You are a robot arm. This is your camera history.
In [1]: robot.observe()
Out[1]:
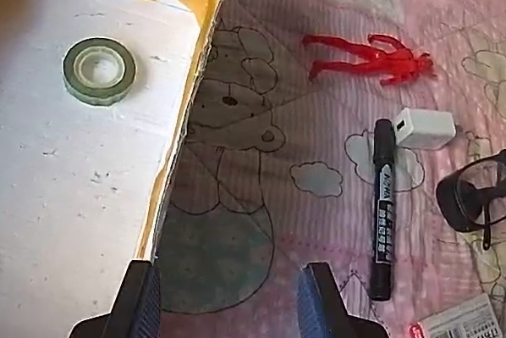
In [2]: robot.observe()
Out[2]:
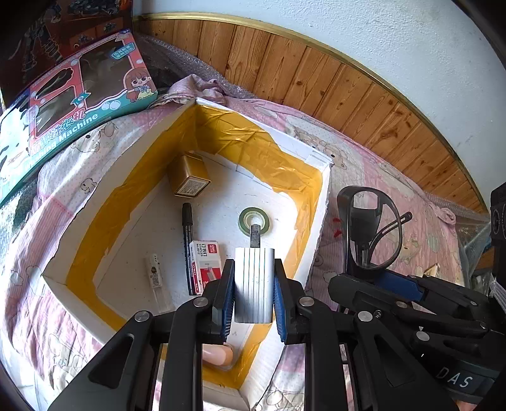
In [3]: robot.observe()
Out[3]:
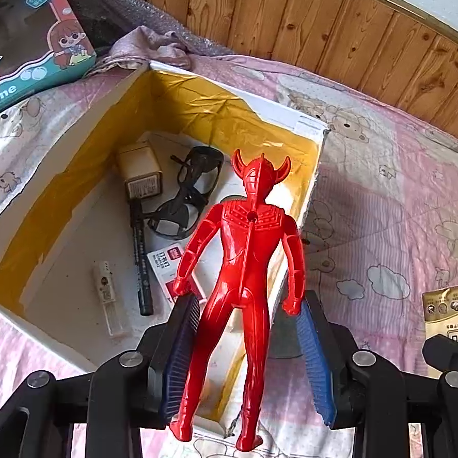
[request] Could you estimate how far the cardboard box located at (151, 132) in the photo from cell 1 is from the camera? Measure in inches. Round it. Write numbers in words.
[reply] thirteen inches
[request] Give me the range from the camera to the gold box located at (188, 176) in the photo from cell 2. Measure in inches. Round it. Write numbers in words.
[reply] ten inches
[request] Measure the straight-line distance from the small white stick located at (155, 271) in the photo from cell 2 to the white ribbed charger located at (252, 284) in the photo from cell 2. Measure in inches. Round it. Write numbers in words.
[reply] seven inches
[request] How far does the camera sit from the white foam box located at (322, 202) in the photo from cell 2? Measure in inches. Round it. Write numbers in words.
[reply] nine inches
